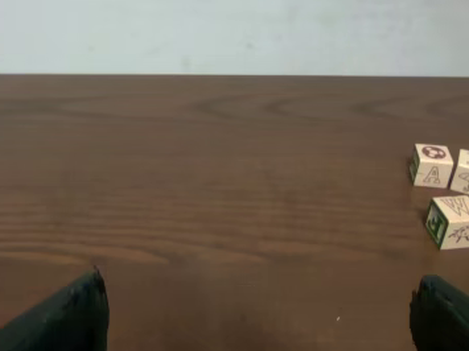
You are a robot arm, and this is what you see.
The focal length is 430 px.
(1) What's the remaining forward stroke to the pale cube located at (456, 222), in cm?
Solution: The pale cube located at (456, 222): 18.7 cm.
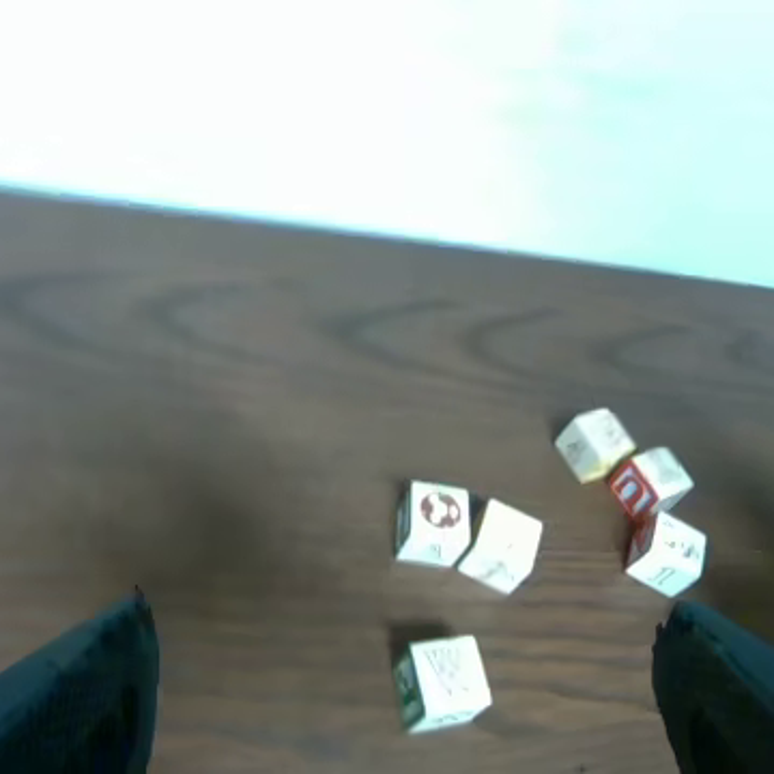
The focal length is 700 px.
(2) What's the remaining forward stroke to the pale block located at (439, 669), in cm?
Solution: The pale block located at (439, 669): 14.1 cm.
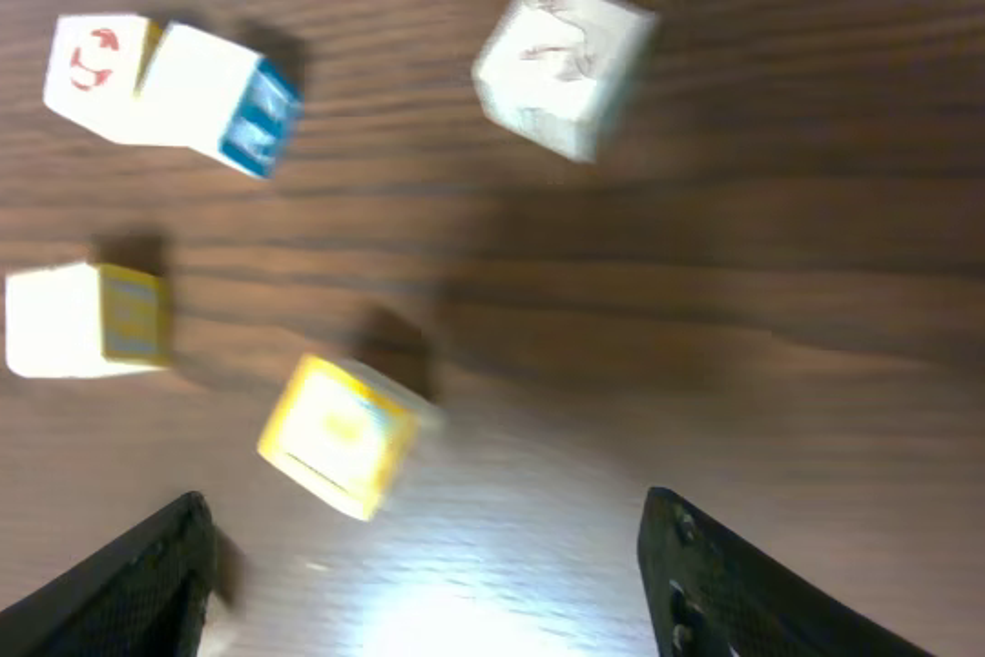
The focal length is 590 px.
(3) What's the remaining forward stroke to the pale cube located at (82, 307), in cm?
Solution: The pale cube located at (82, 307): 8.2 cm.
